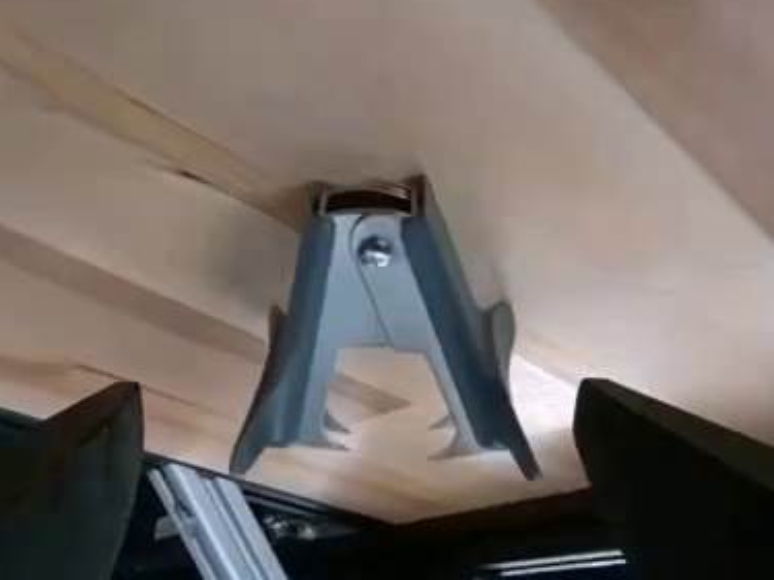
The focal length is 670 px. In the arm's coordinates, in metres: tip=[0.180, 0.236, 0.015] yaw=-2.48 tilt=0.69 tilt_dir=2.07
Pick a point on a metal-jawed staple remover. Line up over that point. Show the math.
Metal-jawed staple remover: at (380, 292)
Spot straight below the gripper: (379, 319)
Error right in the picture ≈ 0.000 m
Error up in the picture ≈ 0.006 m
Picture right, in the arm's axes = (cos(yaw), sin(yaw)) = (cos(-2.48), sin(-2.48)) = (-0.789, -0.614)
Picture up, in the arm's axes = (-sin(yaw), cos(yaw)) = (0.614, -0.789)
Move = error right · picture right + error up · picture up = 0.000 · (-0.789, -0.614) + 0.006 · (0.614, -0.789) = (0.004, -0.005) m
Target = tip + move = (0.180, 0.236) + (0.004, -0.005) = (0.184, 0.231) m
Distance to move = √(0.004² + (-0.005)²) = 0.006 m
Lined up to begin with (within 0.02 m)? 0.006 < 0.02, so yes
